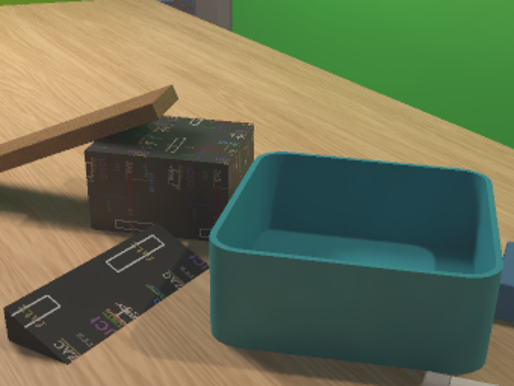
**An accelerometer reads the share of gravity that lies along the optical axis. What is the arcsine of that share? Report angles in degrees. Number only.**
23

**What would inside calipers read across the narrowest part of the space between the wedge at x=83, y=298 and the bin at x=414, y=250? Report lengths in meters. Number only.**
0.02

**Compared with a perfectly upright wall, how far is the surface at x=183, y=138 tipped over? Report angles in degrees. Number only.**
90

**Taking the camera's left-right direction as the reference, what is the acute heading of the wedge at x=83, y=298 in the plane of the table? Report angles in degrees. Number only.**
58

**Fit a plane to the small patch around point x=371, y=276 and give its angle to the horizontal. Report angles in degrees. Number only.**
90

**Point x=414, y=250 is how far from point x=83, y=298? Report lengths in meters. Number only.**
0.24

